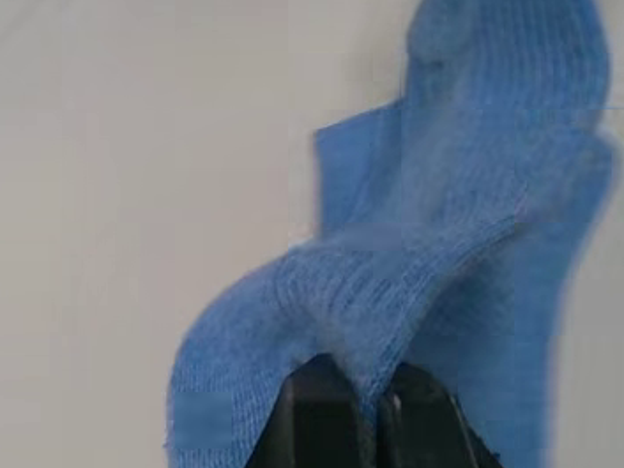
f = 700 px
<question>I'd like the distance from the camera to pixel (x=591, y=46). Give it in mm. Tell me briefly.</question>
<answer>That's 115 millimetres.</answer>
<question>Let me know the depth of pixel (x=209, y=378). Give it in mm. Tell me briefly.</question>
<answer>Somewhere near 120 millimetres.</answer>
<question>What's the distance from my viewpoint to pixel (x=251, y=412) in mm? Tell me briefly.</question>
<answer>The depth is 110 millimetres.</answer>
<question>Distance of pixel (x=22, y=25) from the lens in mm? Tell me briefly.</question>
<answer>375 millimetres from the camera.</answer>
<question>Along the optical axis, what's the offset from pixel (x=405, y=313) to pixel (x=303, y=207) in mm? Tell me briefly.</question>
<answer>145 millimetres behind.</answer>
